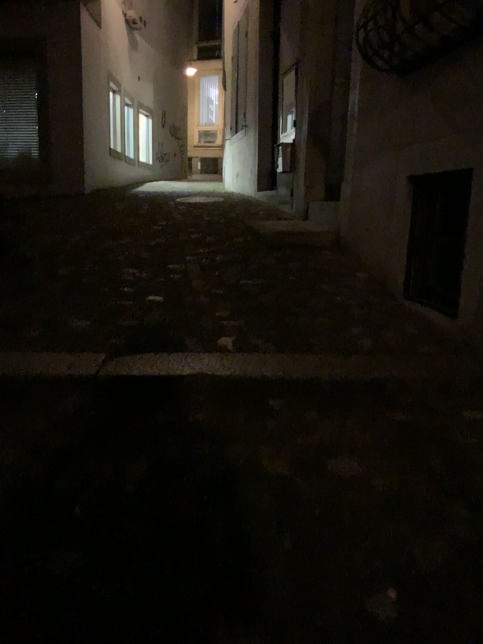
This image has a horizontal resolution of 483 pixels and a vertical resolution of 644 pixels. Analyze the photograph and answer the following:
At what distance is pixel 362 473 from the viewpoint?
178cm

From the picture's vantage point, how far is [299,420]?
2045 millimetres

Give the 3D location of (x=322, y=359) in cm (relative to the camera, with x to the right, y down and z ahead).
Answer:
(36, 20, 237)

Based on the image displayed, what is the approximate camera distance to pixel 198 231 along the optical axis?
4.85 metres

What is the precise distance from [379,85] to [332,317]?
5.62ft

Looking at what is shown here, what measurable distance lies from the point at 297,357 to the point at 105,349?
856mm

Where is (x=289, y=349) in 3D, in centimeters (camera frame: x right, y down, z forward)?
(23, 16, 249)

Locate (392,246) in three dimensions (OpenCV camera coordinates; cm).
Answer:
(97, -44, 341)

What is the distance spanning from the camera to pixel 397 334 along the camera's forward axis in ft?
8.98

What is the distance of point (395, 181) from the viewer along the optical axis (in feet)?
11.0

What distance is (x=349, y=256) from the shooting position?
164 inches

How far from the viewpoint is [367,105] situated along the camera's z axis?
3.75 meters

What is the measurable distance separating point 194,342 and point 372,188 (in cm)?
193

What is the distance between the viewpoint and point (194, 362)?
2.26 metres

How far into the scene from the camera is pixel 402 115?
3.22m
